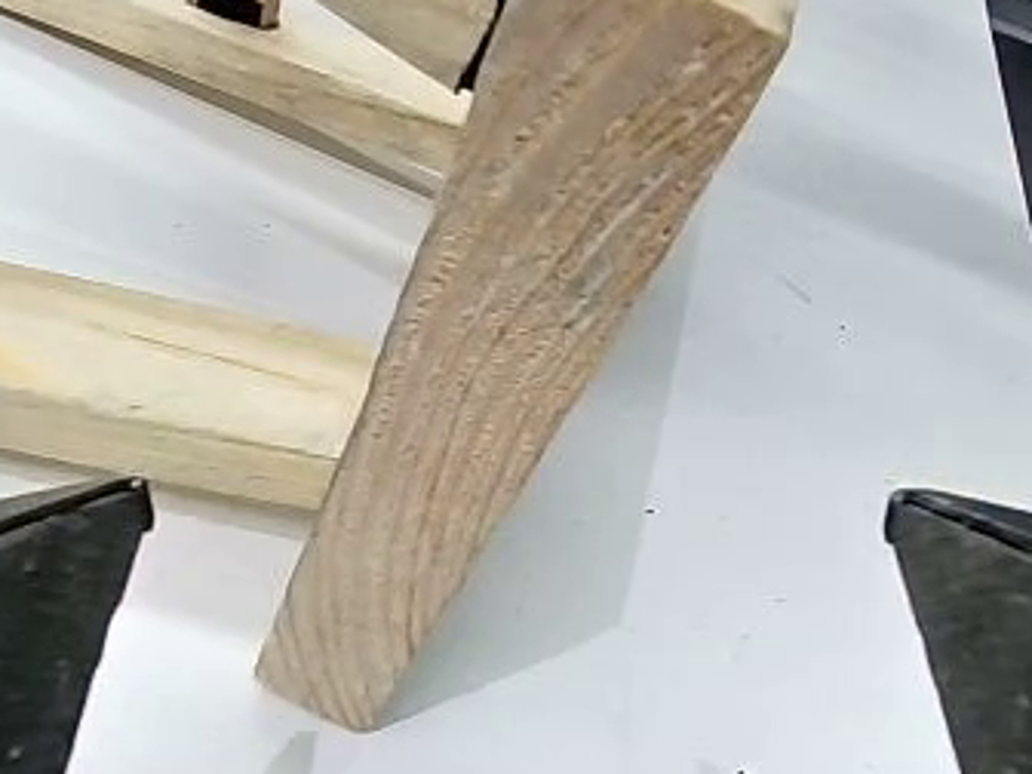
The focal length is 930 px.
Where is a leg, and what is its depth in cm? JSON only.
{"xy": [640, 41], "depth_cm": 9.1}
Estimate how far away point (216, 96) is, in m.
0.306
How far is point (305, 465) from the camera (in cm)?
18.9
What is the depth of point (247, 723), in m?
0.170
